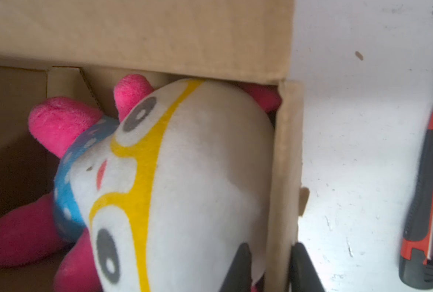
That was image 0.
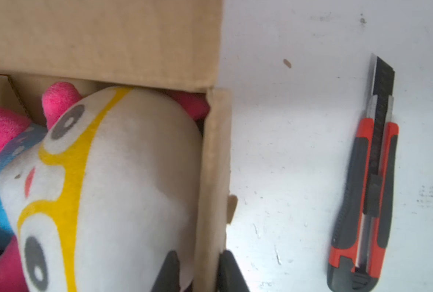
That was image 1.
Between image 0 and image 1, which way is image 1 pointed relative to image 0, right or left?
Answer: right
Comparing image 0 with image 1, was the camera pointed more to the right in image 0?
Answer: no
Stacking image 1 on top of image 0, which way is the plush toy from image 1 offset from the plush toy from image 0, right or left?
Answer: left
